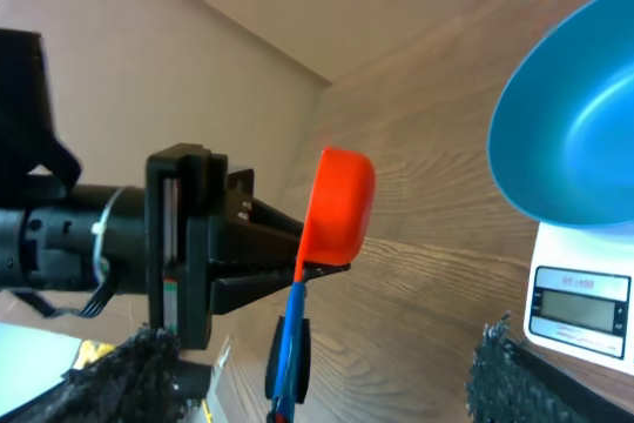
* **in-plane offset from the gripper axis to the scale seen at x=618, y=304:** 8 inches to the right / 4 inches down
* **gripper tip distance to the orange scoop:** 3 inches
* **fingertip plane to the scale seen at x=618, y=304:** 5 inches
